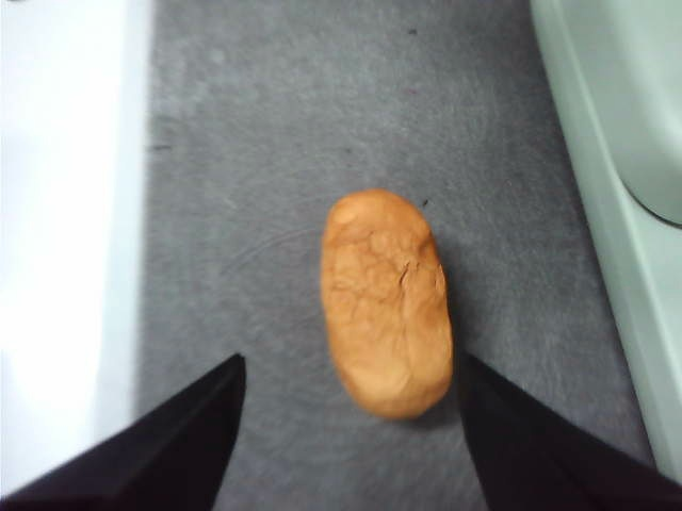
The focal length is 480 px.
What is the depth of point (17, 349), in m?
0.22
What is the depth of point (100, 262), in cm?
23.7
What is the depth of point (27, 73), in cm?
27.6
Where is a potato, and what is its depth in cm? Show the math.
Location: (383, 299)
Edges: (372, 188), (398, 418)
Size in pixels = √((398 - 372)² + (418 - 188)²) = 231 px
True size ≈ 9.3 cm
Distance from the camera = focal length × true size / size in pixels = 480 × 9.3 / 231 = 19.3 cm
